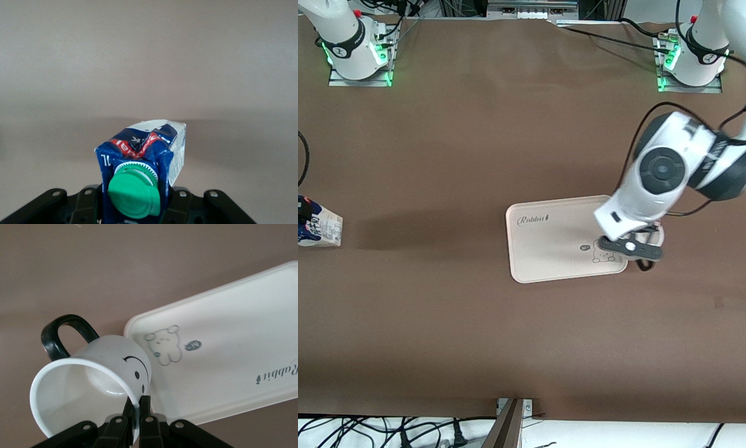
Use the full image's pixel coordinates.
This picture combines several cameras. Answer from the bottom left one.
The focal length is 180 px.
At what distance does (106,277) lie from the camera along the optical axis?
294 mm

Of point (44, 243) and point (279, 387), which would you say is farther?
point (279, 387)

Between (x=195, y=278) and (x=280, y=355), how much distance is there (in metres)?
0.194

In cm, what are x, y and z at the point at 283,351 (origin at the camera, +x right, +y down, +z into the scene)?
(22.4, 2.3, 30.1)

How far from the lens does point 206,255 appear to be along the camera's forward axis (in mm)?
281

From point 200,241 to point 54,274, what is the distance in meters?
0.241

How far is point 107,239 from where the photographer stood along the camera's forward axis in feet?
0.930

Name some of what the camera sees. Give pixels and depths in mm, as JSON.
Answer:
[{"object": "cup", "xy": [100, 382], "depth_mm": 224}]

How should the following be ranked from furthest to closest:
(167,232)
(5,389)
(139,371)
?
(5,389), (167,232), (139,371)

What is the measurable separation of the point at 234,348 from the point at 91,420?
0.245 meters

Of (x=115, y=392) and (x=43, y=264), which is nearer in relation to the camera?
(x=115, y=392)

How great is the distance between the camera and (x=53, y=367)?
0.435 ft

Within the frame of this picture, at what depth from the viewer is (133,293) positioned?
0.297 m

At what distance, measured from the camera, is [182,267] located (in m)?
0.286

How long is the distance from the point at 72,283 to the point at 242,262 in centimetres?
27.7

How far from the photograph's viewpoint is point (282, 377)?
1.015ft

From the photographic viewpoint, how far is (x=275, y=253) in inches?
10.86

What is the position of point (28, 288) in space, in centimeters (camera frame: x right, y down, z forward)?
(-20.6, -8.4, 30.3)
